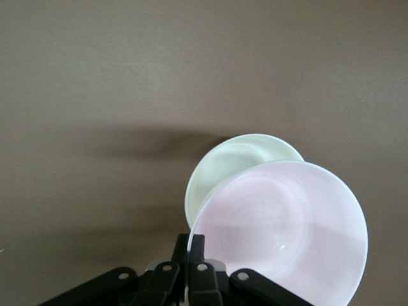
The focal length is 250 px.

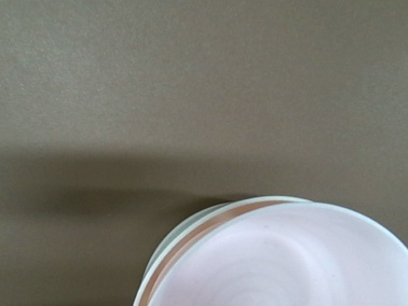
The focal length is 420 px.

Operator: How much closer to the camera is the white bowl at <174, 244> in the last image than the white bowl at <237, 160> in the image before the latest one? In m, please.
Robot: 0.079 m
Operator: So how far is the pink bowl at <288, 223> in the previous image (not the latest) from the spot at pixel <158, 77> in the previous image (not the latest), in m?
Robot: 0.169 m
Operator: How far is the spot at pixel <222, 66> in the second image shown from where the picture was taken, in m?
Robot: 0.207 m
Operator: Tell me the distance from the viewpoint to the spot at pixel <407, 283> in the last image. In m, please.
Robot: 0.162 m
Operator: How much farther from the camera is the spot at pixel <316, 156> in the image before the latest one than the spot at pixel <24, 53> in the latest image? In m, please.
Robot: 0.090 m
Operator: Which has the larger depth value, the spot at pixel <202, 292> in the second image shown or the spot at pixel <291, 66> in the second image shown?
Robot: the spot at pixel <291, 66> in the second image shown
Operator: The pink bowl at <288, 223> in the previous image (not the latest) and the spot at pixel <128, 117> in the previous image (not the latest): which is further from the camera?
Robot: the spot at pixel <128, 117> in the previous image (not the latest)
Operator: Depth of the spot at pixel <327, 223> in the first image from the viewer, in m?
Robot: 0.176 m
